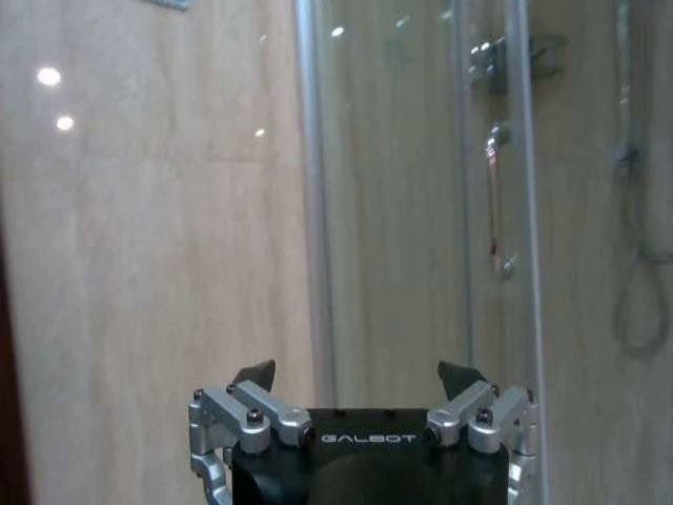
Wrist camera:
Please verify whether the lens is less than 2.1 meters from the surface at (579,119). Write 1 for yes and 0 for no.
1
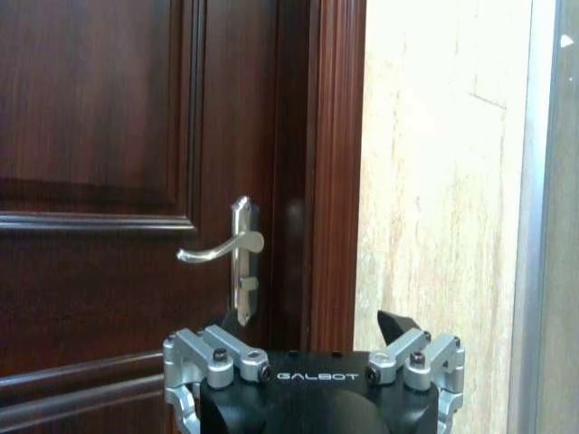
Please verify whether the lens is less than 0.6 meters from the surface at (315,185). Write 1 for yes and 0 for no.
1
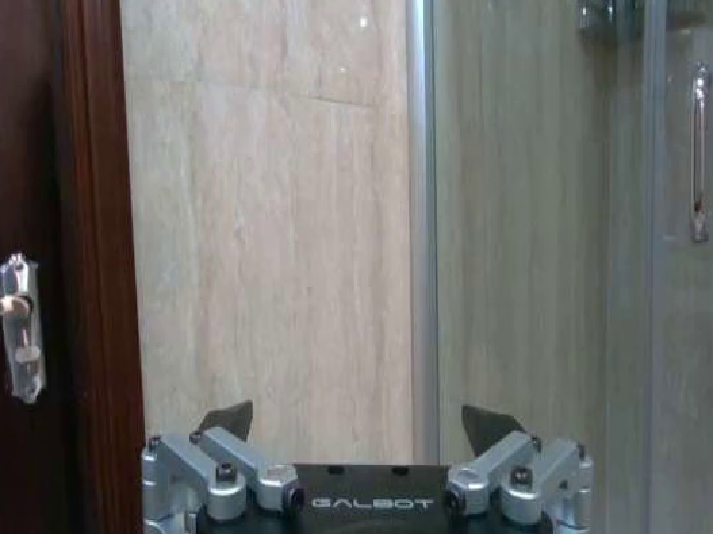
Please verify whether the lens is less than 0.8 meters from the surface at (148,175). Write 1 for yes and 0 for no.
1
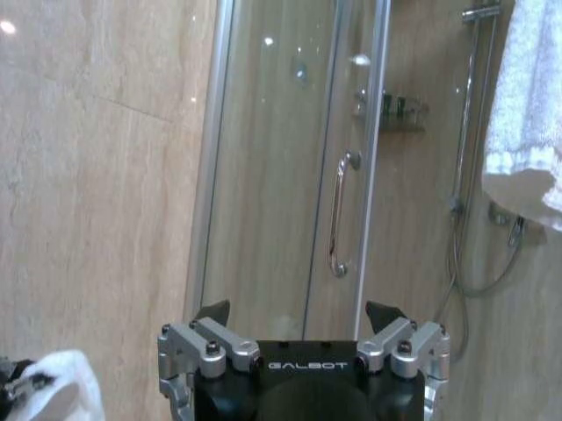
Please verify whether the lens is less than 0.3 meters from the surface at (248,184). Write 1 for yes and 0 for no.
0
